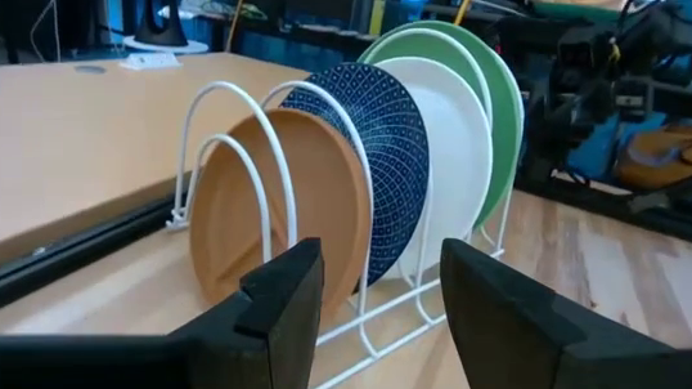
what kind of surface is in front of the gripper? a light wood tabletop
depth from camera for the blue patterned dish seen at x=376, y=144 Approx. 360 millimetres
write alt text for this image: A robot gripper faces a white wire rack holding several colored plates on a wooden table.
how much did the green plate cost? can't tell from a photo
Tell me how much more distant the white plate seen at x=459, y=144 is than the brown plate seen at x=328, y=189. Approx. 70 millimetres
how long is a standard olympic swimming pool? An Olympic swimming pool is 50 meters long.
point x=259, y=224 or point x=645, y=317 nearer to camera Point x=259, y=224
Estimate how far from the lens point x=660, y=191 is. Approx. 726 millimetres
